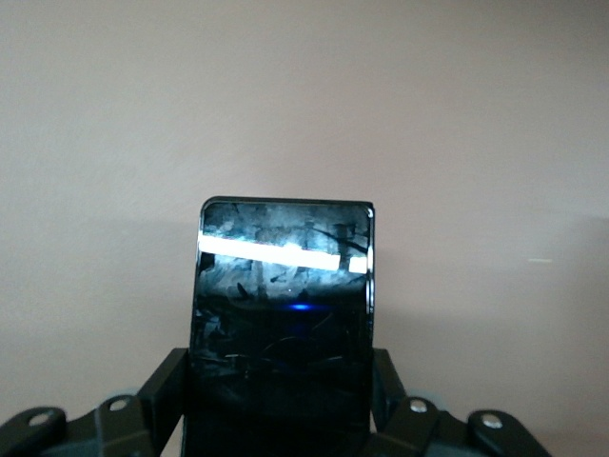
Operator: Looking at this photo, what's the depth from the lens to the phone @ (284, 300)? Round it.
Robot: Looking through the camera, the phone @ (284, 300) is about 15 centimetres away.
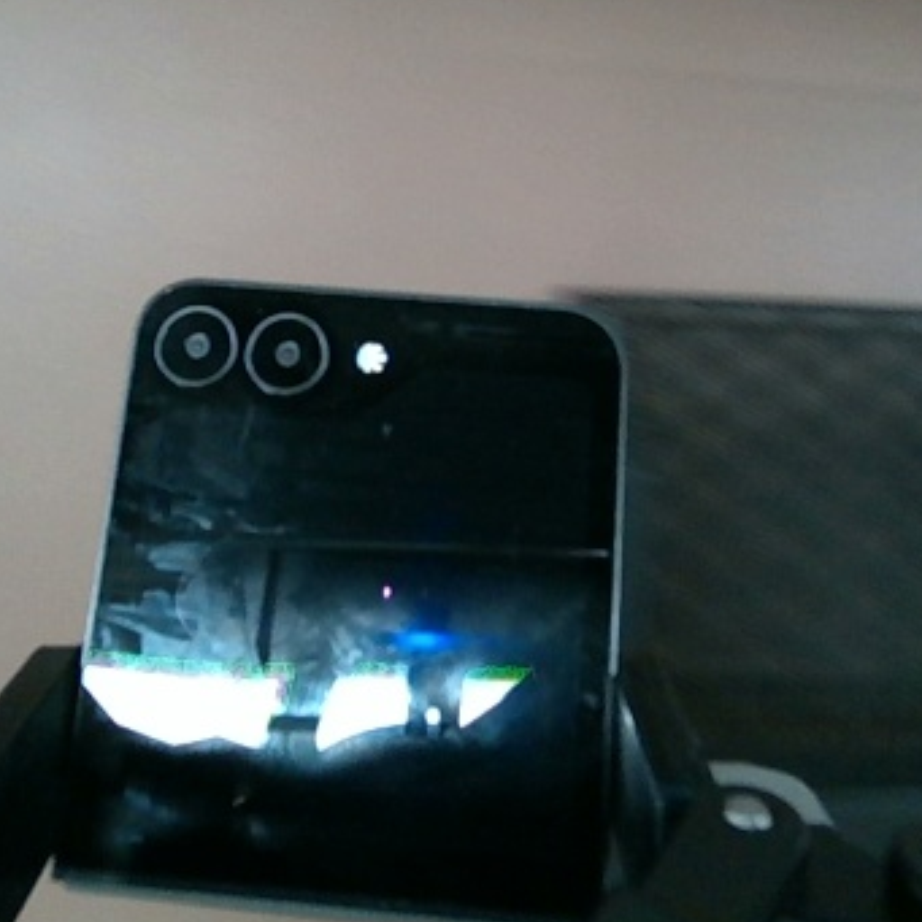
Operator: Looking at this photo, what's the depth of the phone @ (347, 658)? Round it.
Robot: Looking through the camera, the phone @ (347, 658) is about 14 centimetres away.
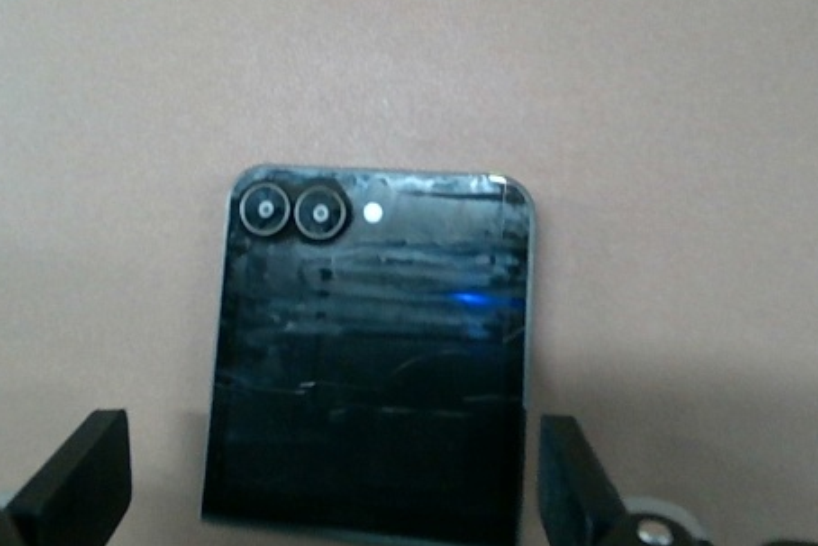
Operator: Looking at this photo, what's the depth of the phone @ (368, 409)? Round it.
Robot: Looking through the camera, the phone @ (368, 409) is about 16 centimetres away.
